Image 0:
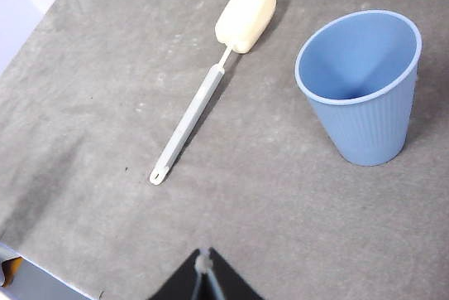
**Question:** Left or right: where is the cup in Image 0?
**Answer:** Right

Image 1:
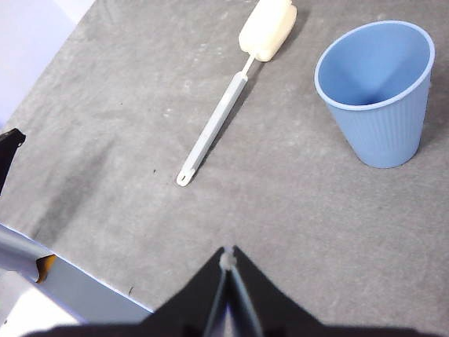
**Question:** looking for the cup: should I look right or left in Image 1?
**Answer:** Right

